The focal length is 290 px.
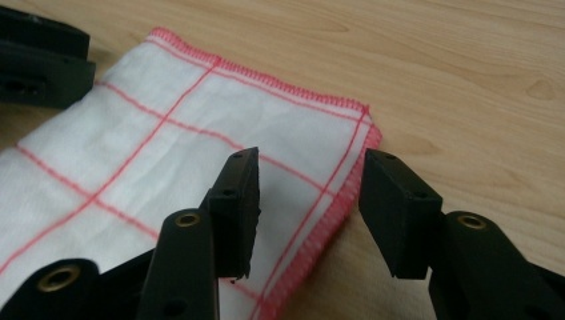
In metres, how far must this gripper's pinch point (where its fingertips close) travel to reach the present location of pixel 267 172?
0.015

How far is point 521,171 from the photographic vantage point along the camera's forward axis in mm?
123

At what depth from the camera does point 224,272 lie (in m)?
0.077

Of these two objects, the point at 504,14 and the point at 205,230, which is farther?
the point at 504,14

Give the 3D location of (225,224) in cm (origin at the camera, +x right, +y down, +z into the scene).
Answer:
(-1.4, 1.7, 7.4)

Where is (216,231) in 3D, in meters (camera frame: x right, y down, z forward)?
(-0.017, 0.018, 0.074)

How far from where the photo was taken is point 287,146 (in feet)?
0.406

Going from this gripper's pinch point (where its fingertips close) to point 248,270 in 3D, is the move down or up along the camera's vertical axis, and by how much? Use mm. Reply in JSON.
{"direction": "down", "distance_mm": 25}

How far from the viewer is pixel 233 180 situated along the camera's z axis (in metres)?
0.080

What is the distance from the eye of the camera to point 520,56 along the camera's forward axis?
0.158 meters

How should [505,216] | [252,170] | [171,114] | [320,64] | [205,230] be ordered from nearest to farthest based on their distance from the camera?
[205,230] → [252,170] → [505,216] → [171,114] → [320,64]

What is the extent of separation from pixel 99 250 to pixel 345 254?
9.0cm

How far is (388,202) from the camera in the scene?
0.077 metres

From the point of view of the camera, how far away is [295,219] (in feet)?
0.358

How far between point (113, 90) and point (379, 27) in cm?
15.4

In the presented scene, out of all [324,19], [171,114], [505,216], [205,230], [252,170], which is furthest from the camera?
[324,19]

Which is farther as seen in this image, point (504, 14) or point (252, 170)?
point (504, 14)

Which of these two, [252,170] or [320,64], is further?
[320,64]

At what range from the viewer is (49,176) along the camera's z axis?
11.9cm

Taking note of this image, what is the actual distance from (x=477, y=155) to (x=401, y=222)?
3.28 inches

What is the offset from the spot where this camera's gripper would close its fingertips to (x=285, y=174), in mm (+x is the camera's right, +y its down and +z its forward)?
(-7, -1, 5)

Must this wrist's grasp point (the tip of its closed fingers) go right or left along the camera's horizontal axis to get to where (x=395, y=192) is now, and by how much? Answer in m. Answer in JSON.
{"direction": "right", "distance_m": 0.020}

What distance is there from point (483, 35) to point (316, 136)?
0.127 metres

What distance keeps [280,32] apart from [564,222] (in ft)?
0.537

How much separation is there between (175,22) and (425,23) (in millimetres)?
158

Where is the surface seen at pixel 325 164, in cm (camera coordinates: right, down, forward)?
(1.8, 0.2, 11.9)

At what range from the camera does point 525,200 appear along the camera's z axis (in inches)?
4.60
